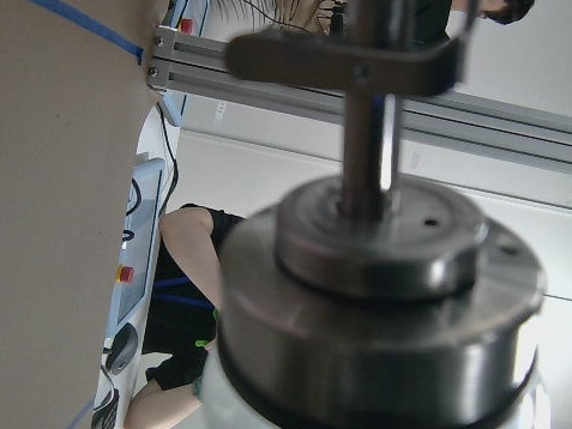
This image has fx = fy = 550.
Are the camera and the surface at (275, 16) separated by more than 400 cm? no
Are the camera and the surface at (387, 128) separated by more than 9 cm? yes
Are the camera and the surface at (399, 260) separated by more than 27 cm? no
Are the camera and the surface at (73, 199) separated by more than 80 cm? no
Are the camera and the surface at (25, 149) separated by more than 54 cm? no
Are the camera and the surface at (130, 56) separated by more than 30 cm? yes
